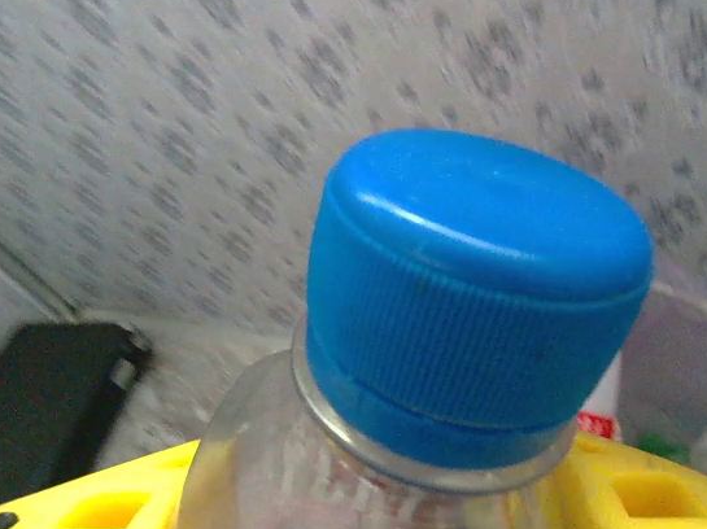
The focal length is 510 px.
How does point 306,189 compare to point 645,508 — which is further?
point 306,189

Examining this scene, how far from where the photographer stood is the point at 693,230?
1.143ft

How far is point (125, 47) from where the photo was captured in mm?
395

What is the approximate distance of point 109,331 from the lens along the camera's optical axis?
2.207 ft

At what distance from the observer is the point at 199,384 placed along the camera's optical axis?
2.167 ft

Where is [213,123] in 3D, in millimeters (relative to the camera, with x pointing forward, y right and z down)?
(427, -117, -118)

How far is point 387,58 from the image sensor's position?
329mm

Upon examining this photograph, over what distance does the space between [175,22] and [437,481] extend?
388mm

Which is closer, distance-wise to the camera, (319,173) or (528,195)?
(528,195)

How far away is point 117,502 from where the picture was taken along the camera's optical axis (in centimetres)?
7.2

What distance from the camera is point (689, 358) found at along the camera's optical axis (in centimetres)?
28.0

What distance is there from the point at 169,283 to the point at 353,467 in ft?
2.204

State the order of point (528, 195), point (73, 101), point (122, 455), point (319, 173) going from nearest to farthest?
1. point (528, 195)
2. point (319, 173)
3. point (73, 101)
4. point (122, 455)

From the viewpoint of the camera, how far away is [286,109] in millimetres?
390

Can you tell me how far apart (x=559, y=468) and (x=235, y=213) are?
18.64 inches

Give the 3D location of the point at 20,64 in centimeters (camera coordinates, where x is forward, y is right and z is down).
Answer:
(44.9, -29.1, -17.5)

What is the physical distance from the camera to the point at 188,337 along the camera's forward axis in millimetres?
722

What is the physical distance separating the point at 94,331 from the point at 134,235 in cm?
16.0

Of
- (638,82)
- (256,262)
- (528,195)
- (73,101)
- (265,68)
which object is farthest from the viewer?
(256,262)

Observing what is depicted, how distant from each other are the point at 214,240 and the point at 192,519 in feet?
1.712

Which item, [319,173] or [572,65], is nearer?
[572,65]

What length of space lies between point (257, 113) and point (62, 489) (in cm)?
36.5

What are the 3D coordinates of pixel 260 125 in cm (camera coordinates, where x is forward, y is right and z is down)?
(41.1, -7.5, -11.2)
